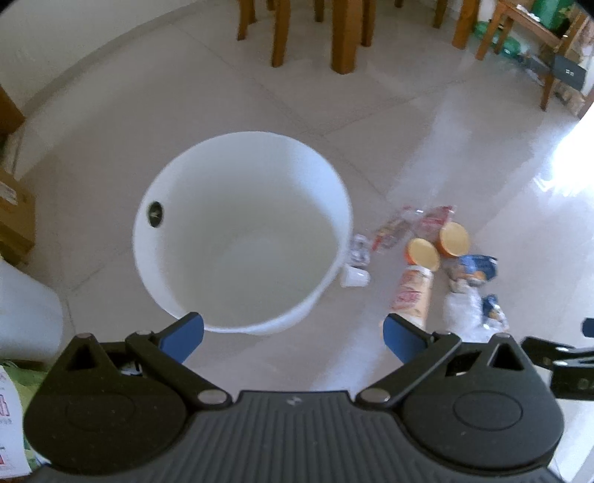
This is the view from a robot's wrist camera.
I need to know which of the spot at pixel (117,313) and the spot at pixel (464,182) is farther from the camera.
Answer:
the spot at pixel (464,182)
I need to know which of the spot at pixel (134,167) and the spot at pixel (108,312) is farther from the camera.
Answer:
the spot at pixel (134,167)
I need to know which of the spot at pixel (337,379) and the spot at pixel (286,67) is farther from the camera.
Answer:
the spot at pixel (286,67)
